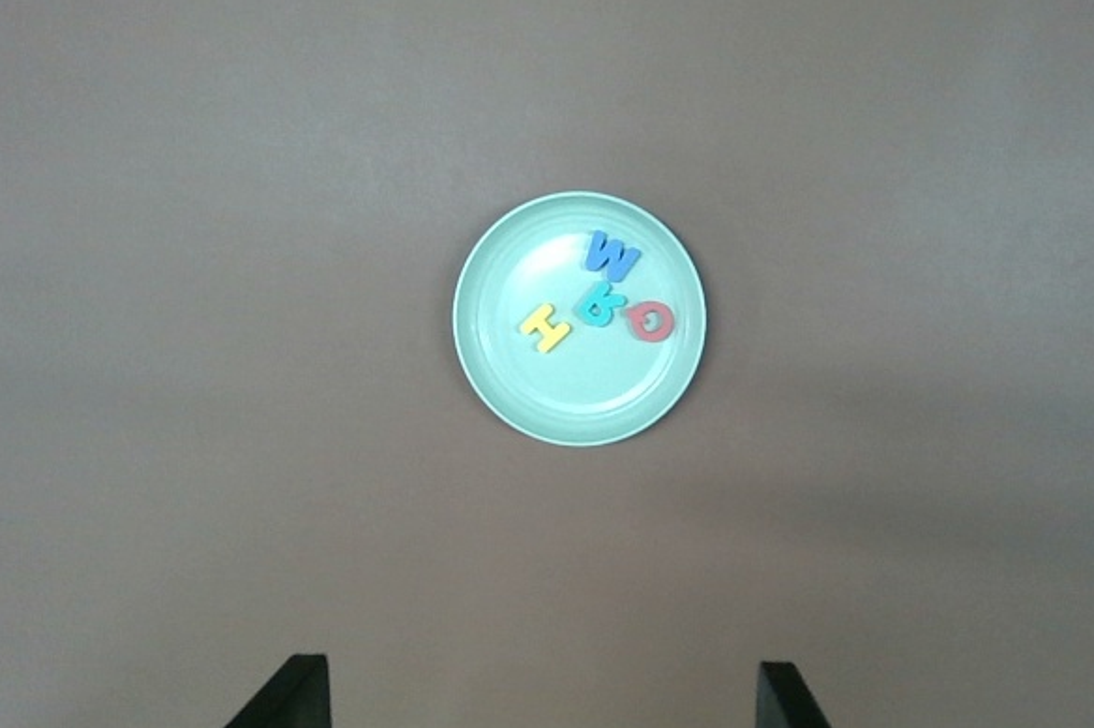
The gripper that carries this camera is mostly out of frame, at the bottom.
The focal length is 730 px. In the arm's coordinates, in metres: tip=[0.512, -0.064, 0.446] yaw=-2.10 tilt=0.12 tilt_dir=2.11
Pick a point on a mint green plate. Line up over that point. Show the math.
Mint green plate: at (607, 373)
Going straight down, the gripper lands at: (609, 394)
Error right in the picture ≈ -0.001 m
Error up in the picture ≈ 0.017 m
Picture right, in the arm's axes = (cos(yaw), sin(yaw)) = (cos(-2.10), sin(-2.10)) = (-0.505, -0.863)
Picture up, in the arm's axes = (-sin(yaw), cos(yaw)) = (0.863, -0.505)
Move = error right * picture right + error up * picture up = -0.001 * (-0.505, -0.863) + 0.017 * (0.863, -0.505) = (0.015, -0.008) m
New position = tip + move = (0.512, -0.064) + (0.015, -0.008) = (0.527, -0.072) m
Distance to move = sqrt(0.015^2 + (-0.008)^2) = 0.017 m
Lined up before moving (within 0.02 m)? 0.017 < 0.02, so yes
